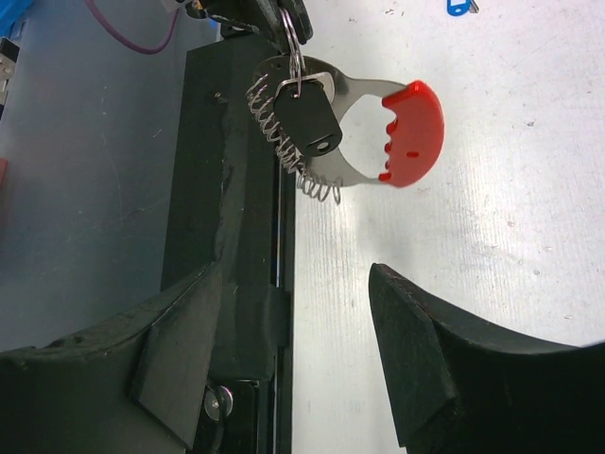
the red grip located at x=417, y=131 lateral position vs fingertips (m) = right: 0.06
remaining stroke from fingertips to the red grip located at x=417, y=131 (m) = 0.06
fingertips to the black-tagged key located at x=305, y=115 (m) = 0.06
